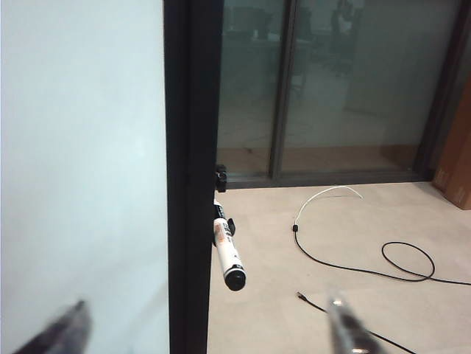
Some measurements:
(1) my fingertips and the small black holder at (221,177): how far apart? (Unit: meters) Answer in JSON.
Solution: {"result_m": 0.175}
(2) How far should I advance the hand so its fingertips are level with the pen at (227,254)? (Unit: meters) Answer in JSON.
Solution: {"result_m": 0.120}
